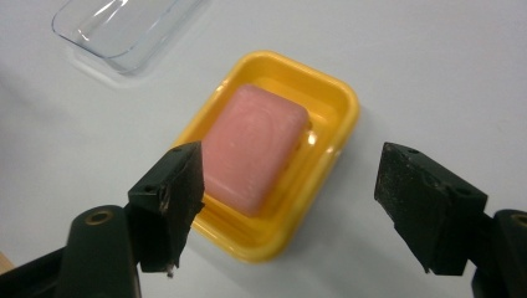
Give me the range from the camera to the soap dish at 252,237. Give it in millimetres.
Looks like 166 mm.
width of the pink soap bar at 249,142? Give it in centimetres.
About 5.1 cm across.
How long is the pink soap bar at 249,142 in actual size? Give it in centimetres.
Somewhere around 7.5 cm.
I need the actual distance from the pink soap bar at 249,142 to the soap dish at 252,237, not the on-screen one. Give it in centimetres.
Just about 5.9 cm.
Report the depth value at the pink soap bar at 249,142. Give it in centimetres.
Estimated at 16.3 cm.
